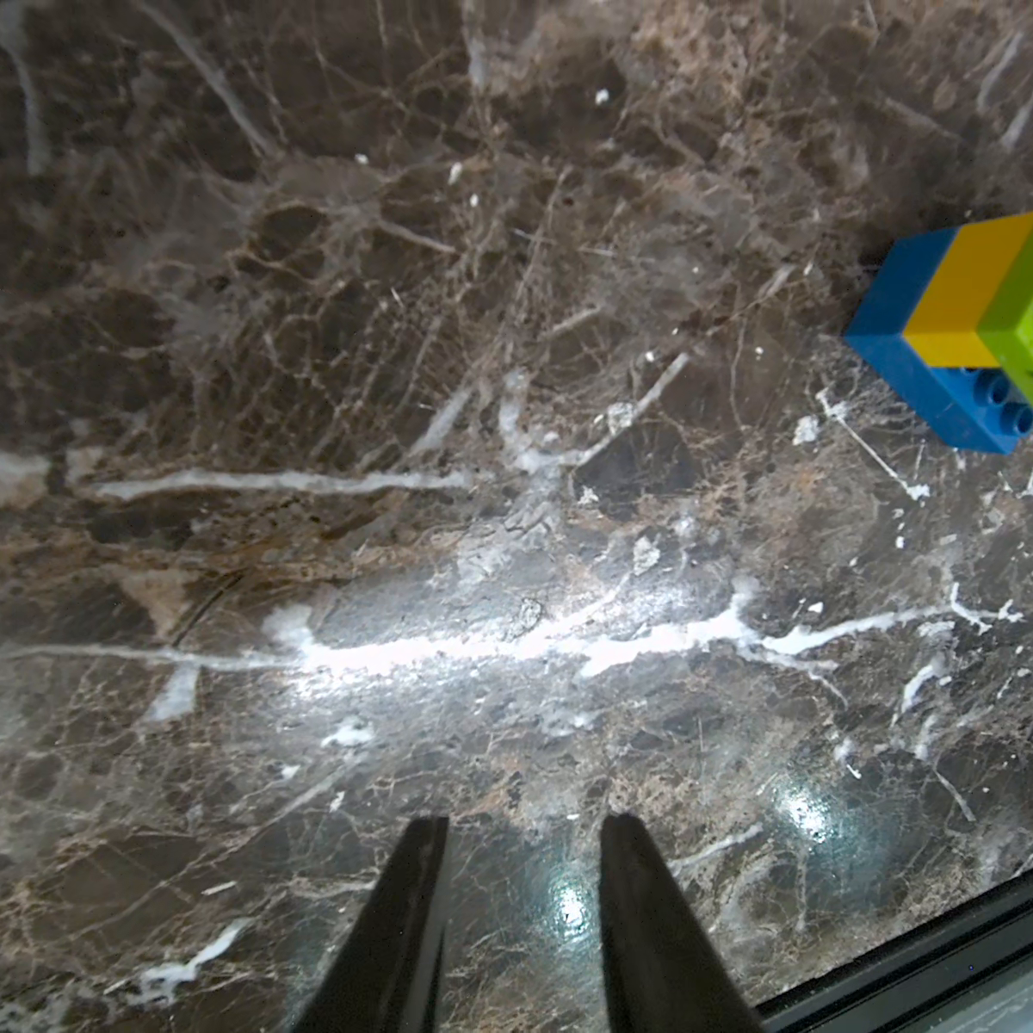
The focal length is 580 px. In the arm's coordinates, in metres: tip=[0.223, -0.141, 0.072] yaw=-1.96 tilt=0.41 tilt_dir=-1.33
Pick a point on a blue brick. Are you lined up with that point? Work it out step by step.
Blue brick: at (969, 403)
Where the gripper would land: (442, 660)
Error right in the image ≈ 0.155 m
Error up in the image ≈ 0.062 m
Image right, in the arm's axes = (cos(yaw), sin(yaw)) = (cos(-1.96), sin(-1.96)) = (-0.379, -0.925)
Image up, in the arm's axes = (-sin(yaw), cos(yaw)) = (0.925, -0.379)
Move = error right · image right + error up · image up = 0.155 · (-0.379, -0.925) + 0.062 · (0.925, -0.379) = (-0.001, -0.167) m
Goal = tip + move = (0.223, -0.141) + (-0.001, -0.167) = (0.222, -0.308) m
Length of the move = √((-0.001)² + (-0.167)²) = 0.167 m
Lined up (within 0.02 m)? 0.167 ≥ 0.02, so no
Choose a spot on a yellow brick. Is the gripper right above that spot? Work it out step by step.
Yellow brick: at (940, 331)
Where the gripper would land: (442, 660)
Error right in the image ≈ 0.126 m
Error up in the image ≈ 0.080 m
Image right, in the arm's axes = (cos(yaw), sin(yaw)) = (cos(-1.96), sin(-1.96)) = (-0.379, -0.925)
Image up, in the arm's axes = (-sin(yaw), cos(yaw)) = (0.925, -0.379)
Move = error right · image right + error up · image up = 0.126 · (-0.379, -0.925) + 0.080 · (0.925, -0.379) = (0.026, -0.147) m
Goal = tip + move = (0.223, -0.141) + (0.026, -0.147) = (0.249, -0.288) m
Length of the move = √(0.026² + (-0.147)²) = 0.149 m
Lined up (within 0.02 m)? 0.149 ≥ 0.02, so no
